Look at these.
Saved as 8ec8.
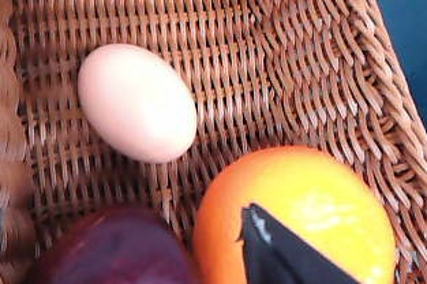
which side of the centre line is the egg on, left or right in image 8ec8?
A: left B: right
A: left
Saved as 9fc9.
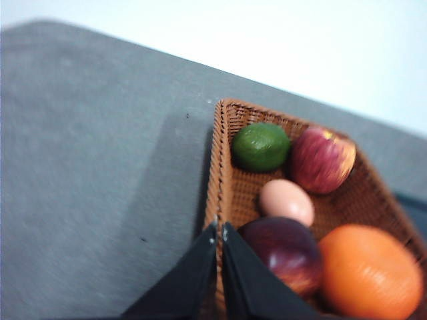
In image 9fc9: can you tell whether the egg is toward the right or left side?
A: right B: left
A: right
